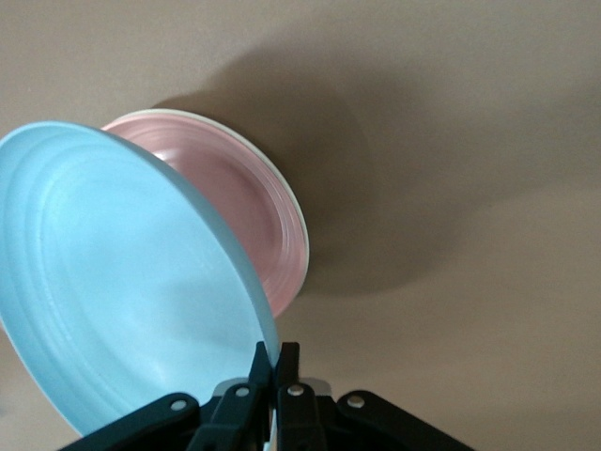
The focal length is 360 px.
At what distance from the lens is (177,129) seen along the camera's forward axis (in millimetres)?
246

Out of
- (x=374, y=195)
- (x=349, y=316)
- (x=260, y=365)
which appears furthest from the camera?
(x=349, y=316)

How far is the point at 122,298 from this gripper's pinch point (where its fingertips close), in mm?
100

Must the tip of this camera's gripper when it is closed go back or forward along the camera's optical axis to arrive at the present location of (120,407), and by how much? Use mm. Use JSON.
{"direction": "forward", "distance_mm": 55}

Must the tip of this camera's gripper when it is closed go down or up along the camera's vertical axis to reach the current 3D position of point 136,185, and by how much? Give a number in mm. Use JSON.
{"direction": "up", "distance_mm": 79}

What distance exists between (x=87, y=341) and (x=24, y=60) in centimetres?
21.3

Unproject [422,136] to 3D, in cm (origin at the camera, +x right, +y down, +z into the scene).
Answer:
(7.8, -5.9, 23.6)

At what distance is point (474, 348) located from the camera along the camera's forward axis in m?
0.290

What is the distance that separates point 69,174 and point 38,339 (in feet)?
0.369

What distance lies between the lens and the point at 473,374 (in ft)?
0.988

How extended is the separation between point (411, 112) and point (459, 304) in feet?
0.495

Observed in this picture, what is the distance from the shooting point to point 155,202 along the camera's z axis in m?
0.167

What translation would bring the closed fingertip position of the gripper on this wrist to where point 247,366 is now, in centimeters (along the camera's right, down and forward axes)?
(-1.7, 1.0, 1.6)

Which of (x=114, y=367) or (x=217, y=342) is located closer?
(x=217, y=342)

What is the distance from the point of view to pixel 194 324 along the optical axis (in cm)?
19.0

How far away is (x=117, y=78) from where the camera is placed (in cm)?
25.8

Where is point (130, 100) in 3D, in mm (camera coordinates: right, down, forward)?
(-124, -92, 260)

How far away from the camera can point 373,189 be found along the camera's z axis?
0.256 metres

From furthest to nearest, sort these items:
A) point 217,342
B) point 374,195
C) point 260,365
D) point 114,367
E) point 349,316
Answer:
point 349,316, point 374,195, point 114,367, point 217,342, point 260,365

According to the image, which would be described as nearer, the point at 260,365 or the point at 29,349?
the point at 260,365

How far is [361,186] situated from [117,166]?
0.509 feet

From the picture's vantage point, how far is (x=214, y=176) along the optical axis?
0.257m

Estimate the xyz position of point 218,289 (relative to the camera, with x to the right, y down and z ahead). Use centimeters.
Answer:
(-4.1, 3.0, 17.5)

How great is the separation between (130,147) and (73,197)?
6.8 centimetres

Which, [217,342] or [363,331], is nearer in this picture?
[217,342]

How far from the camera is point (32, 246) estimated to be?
201 mm

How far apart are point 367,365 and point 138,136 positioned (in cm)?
26.4
